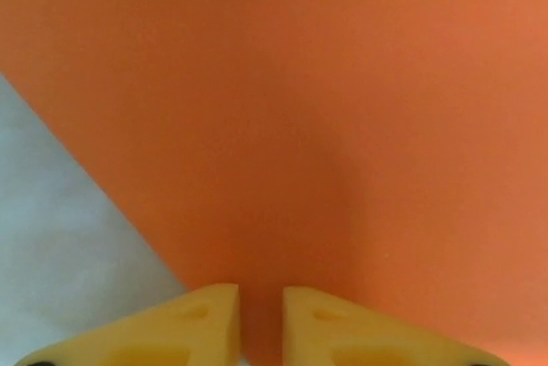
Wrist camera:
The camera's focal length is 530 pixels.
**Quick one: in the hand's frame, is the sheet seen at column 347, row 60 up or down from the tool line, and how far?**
0.044 m up.

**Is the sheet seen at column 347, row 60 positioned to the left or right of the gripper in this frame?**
Right.

